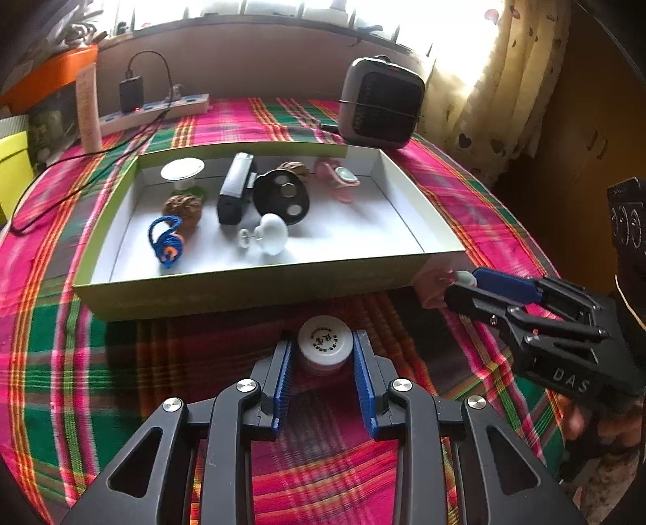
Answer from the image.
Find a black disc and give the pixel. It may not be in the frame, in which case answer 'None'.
(283, 196)
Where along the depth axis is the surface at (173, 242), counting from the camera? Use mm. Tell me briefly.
Its depth is about 129 millimetres.
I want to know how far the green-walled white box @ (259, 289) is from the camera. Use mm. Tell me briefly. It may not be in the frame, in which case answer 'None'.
120 millimetres, roughly.
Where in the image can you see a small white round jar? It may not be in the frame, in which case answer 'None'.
(325, 340)
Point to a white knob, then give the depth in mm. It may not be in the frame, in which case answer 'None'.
(273, 233), 146 millimetres
